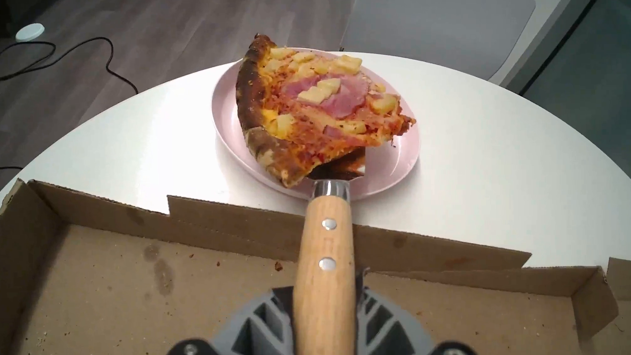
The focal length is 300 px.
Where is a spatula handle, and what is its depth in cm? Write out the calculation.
Position in the image: (324, 295)
Edge pixels: (293, 314), (355, 313)
Size in the image = sqrt((355 - 293)^2 + (314 - 313)^2) = 62 px
Real size ≈ 2.0 cm
Distance from the camera = focal length * real size / size in the image = 300 * 2.0 / 62 = 9.7 cm
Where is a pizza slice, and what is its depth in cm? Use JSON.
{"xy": [310, 112], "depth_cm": 22.0}
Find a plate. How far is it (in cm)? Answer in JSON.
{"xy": [388, 164], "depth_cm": 26.5}
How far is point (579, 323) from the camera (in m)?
0.221
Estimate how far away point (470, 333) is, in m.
0.202
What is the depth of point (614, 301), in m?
0.190
